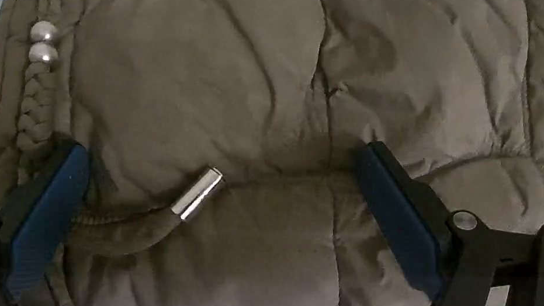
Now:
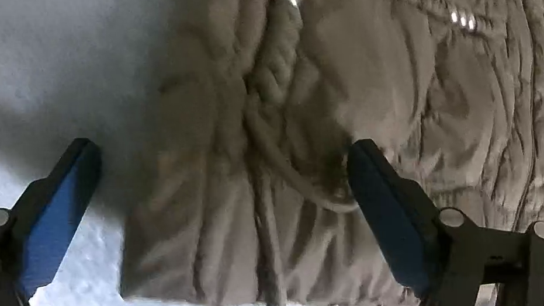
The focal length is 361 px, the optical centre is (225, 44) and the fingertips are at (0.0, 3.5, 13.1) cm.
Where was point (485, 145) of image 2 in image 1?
[470, 86]
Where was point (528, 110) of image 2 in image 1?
out of view
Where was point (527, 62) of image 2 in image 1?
out of view
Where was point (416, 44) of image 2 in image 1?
[243, 10]
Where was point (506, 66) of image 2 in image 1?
out of view
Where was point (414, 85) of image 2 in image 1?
[258, 65]
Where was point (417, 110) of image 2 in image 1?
[278, 94]
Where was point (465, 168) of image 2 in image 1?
[431, 137]
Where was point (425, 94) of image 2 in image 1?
[314, 63]
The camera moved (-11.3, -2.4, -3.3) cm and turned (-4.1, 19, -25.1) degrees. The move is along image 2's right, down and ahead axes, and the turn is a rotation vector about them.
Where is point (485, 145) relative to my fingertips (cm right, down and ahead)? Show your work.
Match in image 1: (470, 86)
Lens distortion: too large to triangulate
Estimated depth ≈ 15.8 cm
Right of the camera ≈ 14.7 cm
Down from the camera ≈ 5.7 cm
From the fingertips = (right, down, depth) - fingertips = (14.7, 5.7, 15.8) - (0.0, 3.5, 13.1) = (14.7, 2.2, 2.7) cm
Is that point where the fingertips would close? no
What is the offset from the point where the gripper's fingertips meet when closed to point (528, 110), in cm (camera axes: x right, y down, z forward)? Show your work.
Match in image 1: out of view, so can't triangulate
Estimated depth ≈ 19.0 cm
Right of the camera ≈ 22.1 cm
Down from the camera ≈ 4.8 cm
From the fingertips = (right, down, depth) - fingertips = (22.1, 4.8, 19.0) - (0.0, 3.5, 13.1) = (22.1, 1.3, 5.9) cm
Is that point where the fingertips would close? no
